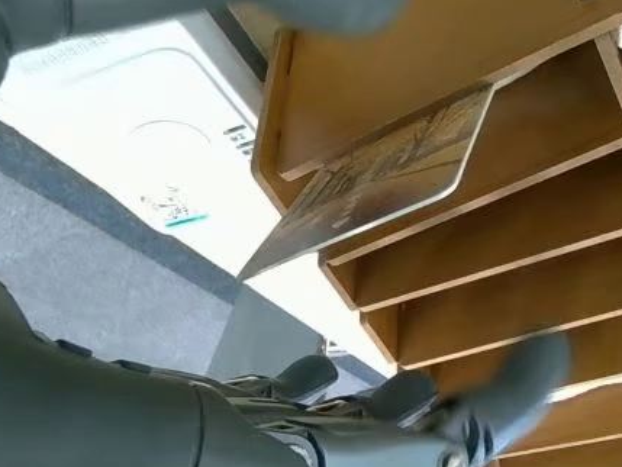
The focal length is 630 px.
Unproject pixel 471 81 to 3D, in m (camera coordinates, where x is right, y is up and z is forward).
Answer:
(0.041, 0.039, 0.158)

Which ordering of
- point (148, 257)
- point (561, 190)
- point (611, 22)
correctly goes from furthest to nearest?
1. point (148, 257)
2. point (561, 190)
3. point (611, 22)

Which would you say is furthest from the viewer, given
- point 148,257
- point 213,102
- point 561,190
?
point 148,257

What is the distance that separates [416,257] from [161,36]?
0.357ft

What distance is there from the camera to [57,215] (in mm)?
1568

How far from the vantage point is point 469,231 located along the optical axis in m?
0.195

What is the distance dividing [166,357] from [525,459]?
2.051m

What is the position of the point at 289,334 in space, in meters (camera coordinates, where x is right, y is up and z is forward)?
(-0.045, -0.227, 1.412)

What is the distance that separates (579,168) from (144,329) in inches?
77.63

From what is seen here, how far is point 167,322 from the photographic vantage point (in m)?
1.988

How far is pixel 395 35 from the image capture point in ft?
0.631

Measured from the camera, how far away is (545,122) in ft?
0.557

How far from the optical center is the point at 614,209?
0.547 ft

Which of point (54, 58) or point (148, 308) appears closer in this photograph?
point (54, 58)

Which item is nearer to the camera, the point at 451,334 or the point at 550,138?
the point at 550,138

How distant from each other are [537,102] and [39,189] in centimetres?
148.5

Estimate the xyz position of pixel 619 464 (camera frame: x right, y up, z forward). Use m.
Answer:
(0.116, -0.087, 0.219)

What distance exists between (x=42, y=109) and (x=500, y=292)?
0.571ft

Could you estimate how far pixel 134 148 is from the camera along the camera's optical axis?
0.809 feet

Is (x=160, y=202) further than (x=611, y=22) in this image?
Yes

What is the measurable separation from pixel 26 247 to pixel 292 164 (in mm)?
1660

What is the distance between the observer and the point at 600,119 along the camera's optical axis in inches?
6.20

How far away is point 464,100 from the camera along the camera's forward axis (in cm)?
15.7
